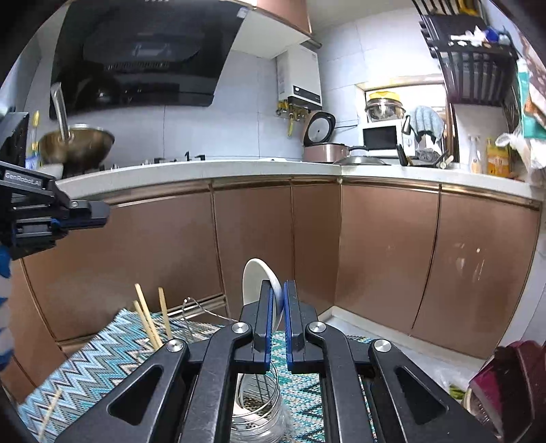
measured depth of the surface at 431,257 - 64.4 cm.
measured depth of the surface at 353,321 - 98.5 cm.
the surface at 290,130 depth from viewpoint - 137.5 cm.
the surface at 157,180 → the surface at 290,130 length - 118.5 cm.
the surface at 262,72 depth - 113.8 cm.
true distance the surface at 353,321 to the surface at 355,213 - 56.4 cm.
